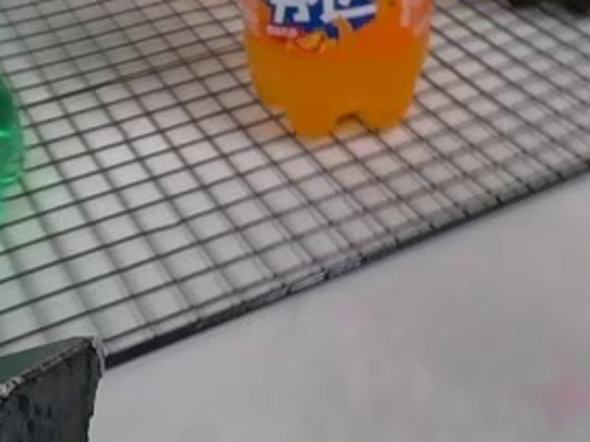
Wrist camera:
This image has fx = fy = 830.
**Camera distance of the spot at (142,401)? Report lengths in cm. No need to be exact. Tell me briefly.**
The spot at (142,401) is at a depth of 20 cm.

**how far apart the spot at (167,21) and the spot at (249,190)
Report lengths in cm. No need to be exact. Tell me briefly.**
The spot at (167,21) and the spot at (249,190) are 12 cm apart.

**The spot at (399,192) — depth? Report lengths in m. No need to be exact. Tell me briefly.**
Relative to the camera, the spot at (399,192) sits at a depth of 0.26 m.

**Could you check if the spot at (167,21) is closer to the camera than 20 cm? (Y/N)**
N

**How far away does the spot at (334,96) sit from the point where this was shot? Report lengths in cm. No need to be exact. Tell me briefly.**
The distance from the camera to the spot at (334,96) is 28 cm.

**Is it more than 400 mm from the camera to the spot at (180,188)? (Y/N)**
N

